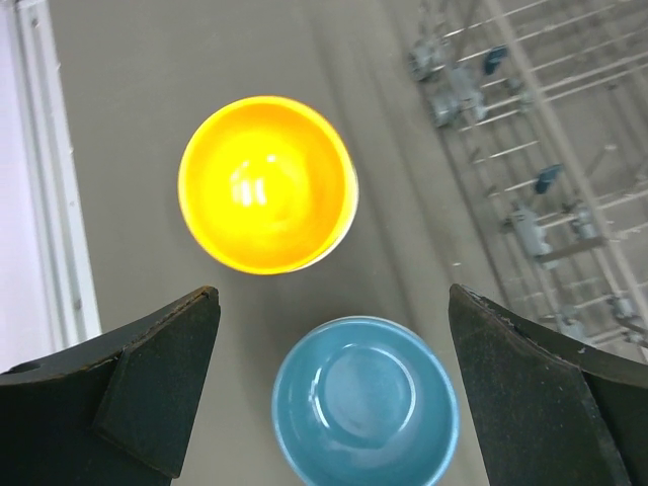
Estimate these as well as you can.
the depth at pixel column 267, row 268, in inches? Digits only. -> 10.1
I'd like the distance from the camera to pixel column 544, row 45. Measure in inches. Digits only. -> 13.9
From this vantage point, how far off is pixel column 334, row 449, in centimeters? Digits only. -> 27.2
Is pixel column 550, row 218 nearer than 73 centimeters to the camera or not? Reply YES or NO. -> YES
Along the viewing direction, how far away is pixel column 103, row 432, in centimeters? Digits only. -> 7.6
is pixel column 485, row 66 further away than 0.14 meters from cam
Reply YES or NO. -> YES
